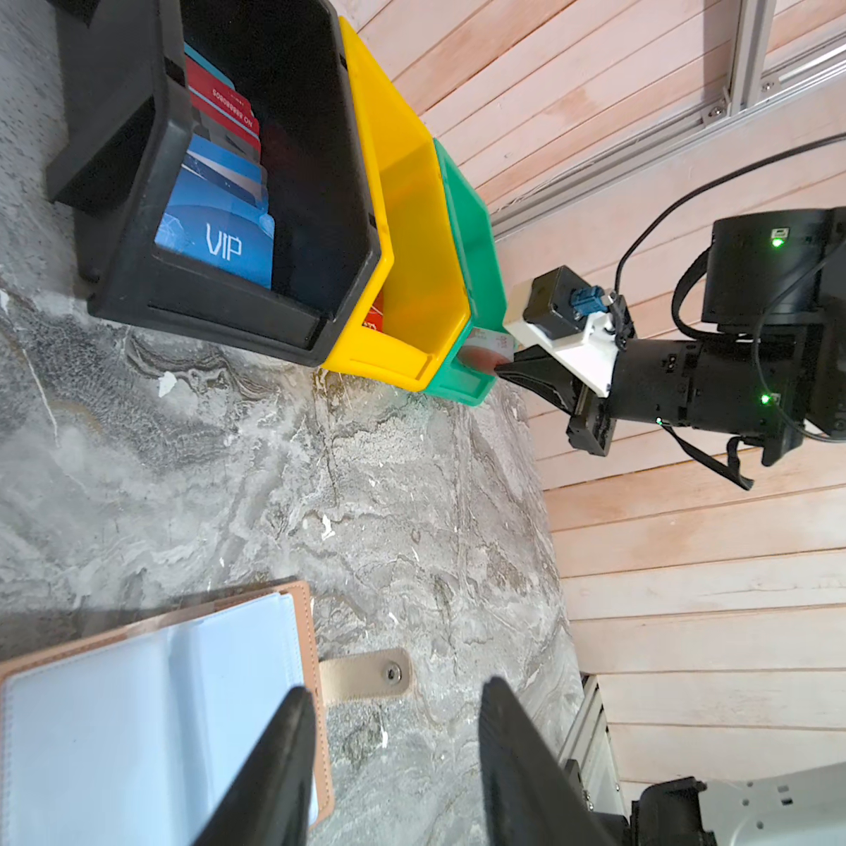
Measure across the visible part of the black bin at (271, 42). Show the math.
Physical size ~ 13.7 cm
Opposite edges: (46, 182), (366, 182)
Size in the image = 366 - 46 = 320 px
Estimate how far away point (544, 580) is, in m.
0.63
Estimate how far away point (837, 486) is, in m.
0.62
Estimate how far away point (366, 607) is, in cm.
29.9
